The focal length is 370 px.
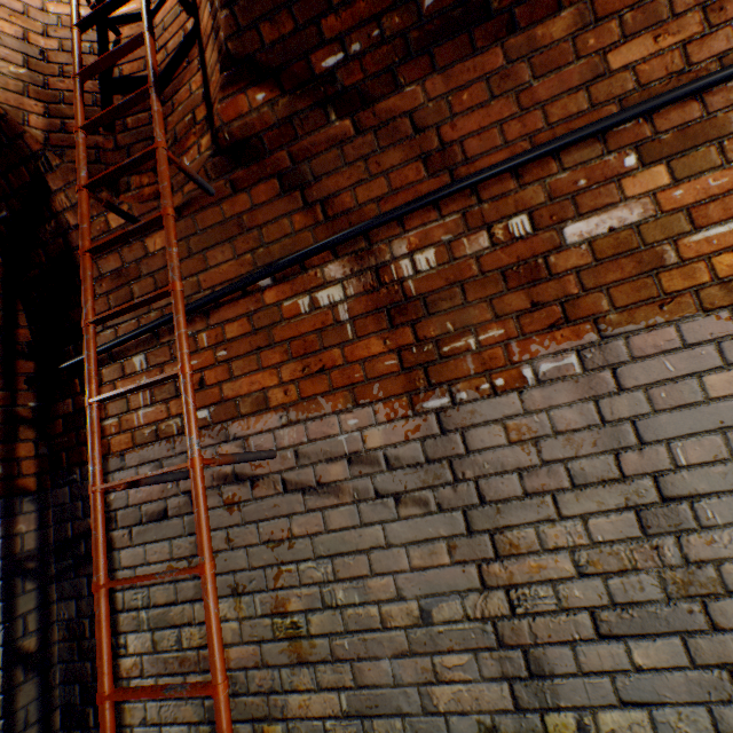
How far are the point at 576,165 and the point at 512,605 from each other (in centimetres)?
160

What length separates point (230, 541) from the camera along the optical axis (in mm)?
1618

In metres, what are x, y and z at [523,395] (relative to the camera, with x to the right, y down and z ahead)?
(0.58, 0.11, 1.34)

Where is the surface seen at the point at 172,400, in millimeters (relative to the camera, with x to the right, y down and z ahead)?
(-957, 167, 1808)

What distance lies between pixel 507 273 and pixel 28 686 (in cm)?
278

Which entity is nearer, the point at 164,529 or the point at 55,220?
the point at 164,529

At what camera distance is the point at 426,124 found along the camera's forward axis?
150 cm

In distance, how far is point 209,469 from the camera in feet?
5.58

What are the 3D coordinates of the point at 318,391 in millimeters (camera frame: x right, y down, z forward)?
(-206, 107, 1586)

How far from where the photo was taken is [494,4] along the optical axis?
1379 millimetres

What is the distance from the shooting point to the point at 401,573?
139 centimetres

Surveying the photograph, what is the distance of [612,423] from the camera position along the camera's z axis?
1.25m

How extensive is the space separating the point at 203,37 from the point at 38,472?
2366 millimetres

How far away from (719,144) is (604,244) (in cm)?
47

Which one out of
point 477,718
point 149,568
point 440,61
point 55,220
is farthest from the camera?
point 55,220

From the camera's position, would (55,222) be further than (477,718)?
Yes

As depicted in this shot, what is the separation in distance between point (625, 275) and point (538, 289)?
0.28 m

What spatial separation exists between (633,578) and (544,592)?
28 centimetres

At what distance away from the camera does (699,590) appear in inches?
44.1

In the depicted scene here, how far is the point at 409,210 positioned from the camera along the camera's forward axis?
148 centimetres

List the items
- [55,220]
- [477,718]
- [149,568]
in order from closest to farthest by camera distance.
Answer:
1. [477,718]
2. [149,568]
3. [55,220]

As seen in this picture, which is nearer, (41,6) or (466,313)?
(466,313)

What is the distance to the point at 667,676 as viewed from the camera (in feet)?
3.65
